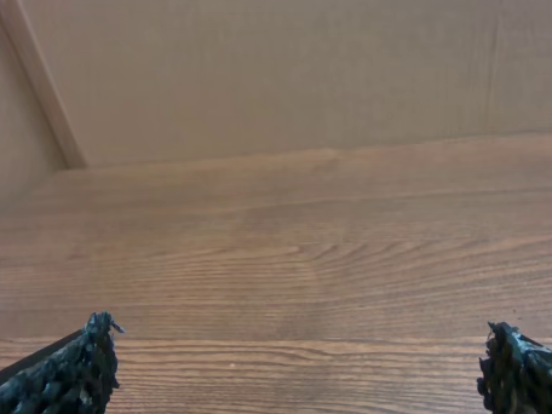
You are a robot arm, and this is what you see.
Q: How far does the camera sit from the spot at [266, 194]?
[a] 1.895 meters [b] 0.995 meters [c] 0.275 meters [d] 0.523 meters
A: d
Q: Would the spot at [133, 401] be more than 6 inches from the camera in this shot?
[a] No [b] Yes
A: b
